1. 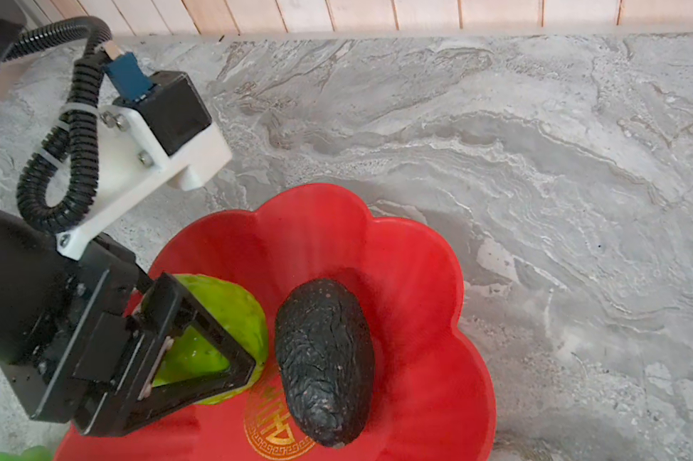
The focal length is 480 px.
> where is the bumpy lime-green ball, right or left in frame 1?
left
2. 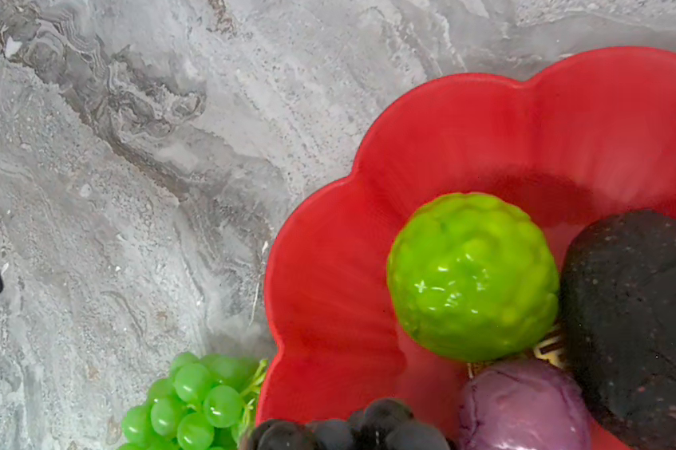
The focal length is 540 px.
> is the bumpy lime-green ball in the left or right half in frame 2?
right
